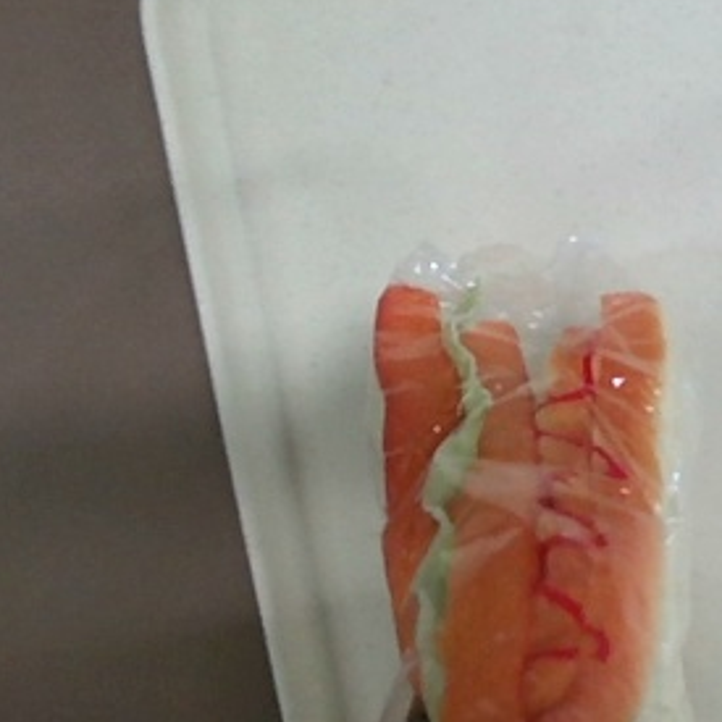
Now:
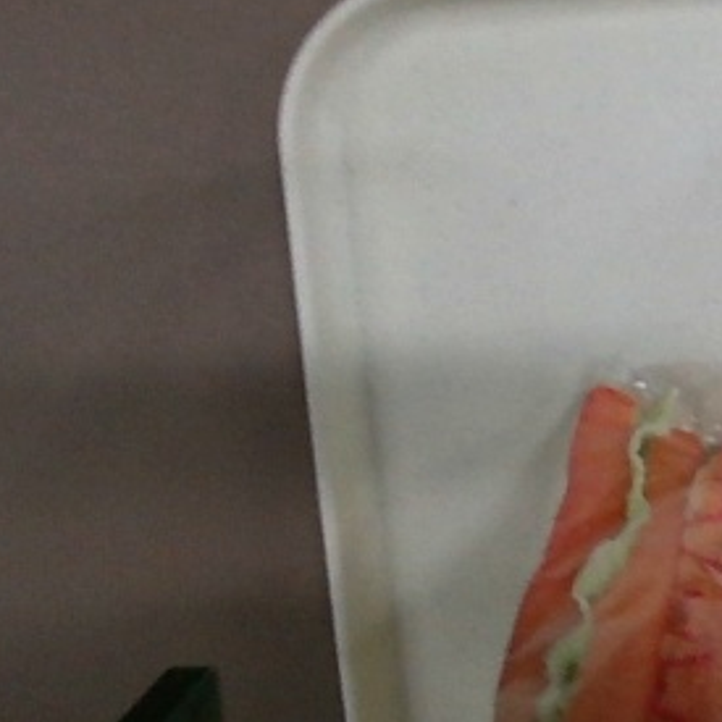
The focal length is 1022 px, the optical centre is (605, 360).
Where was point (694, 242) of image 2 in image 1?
[567, 109]
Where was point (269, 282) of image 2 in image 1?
[144, 180]
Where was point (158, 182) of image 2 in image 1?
[21, 86]
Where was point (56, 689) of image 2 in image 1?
out of view
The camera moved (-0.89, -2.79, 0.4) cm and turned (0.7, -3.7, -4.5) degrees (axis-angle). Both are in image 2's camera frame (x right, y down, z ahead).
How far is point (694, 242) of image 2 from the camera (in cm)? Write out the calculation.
Match in image 1: (567, 109)
Lens distortion: small
Without the rotation = (567, 109) rotated by (-0.7, 3.7, 4.5) degrees = (652, 123)
Parallax in y = 123 − 242 = -119 px
Pixels from centre = 123 − 360 = -237 px
Depth = (focal length × move down − pixels from centre × move ahead) / parallax = (1022 × (-2.79) − (-237) × 0.4) / (-119) = (-2851.38 − (-94.8)) / (-119) = -2756.58 / (-119) = 23.2 cm
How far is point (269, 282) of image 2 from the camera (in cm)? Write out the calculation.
Match in image 1: (144, 180)
Lens distortion: small
Without the rotation = (144, 180) rotated by (-0.7, 3.7, 4.5) degrees = (237, 165)
Parallax in y = 165 − 282 = -117 px
Pixels from centre = 165 − 360 = -195 px
Depth = (focal length × move down − pixels from centre × move ahead) / parallax = (1022 × (-2.79) − (-195) × 0.4) / (-117) = (-2851.38 − (-78)) / (-117) = -2773.38 / (-117) = 23.7 cm
